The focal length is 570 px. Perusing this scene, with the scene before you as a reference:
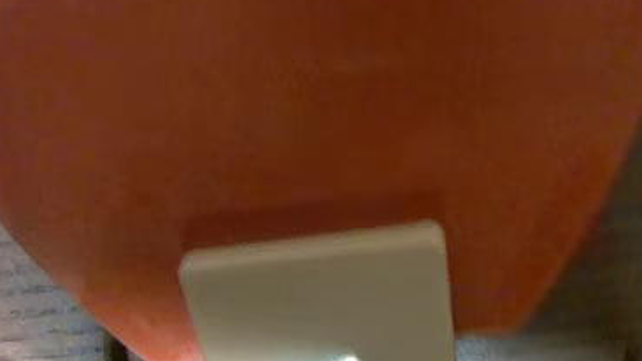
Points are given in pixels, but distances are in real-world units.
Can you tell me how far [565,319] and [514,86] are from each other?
0.04 meters

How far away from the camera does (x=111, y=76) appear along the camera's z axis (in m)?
0.07

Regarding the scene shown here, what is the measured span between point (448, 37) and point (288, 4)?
1.9cm

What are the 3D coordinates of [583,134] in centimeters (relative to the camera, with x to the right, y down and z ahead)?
(3.4, -0.6, 7.2)

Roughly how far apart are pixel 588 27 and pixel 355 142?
3.1cm

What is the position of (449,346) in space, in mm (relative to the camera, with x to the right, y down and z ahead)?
(17, 21, 71)

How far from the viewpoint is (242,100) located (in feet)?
0.24

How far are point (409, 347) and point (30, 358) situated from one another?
0.07 meters

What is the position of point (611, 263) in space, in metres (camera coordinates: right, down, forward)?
(0.046, 0.013, 0.085)

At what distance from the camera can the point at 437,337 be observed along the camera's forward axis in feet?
0.23

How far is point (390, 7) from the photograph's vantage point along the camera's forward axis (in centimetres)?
6.6

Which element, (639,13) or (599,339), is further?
(599,339)

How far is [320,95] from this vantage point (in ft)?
0.23

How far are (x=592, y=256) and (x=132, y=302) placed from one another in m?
0.07

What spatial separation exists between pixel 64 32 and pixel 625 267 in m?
0.09

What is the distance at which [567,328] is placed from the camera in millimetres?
89

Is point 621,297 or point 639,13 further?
point 621,297

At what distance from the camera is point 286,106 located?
2.84 inches

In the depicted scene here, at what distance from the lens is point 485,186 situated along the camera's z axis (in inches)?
2.93

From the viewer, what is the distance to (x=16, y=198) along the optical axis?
78mm
